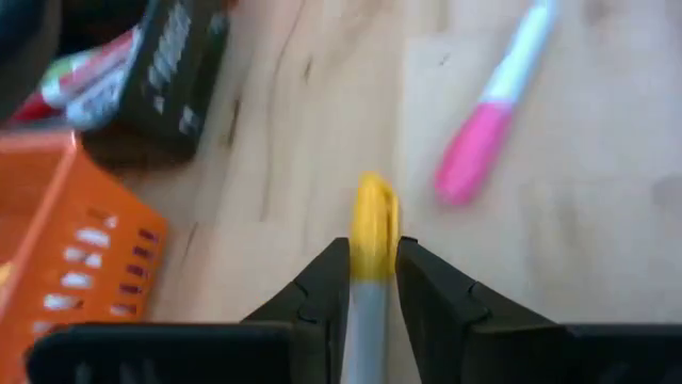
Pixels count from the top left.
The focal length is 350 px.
The camera is separated from the surface at <322, 51> by 16.7cm.
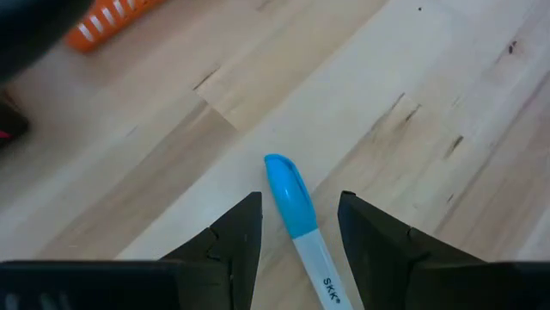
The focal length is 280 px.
The camera is separated from the surface at <244, 213> by 8.4cm.
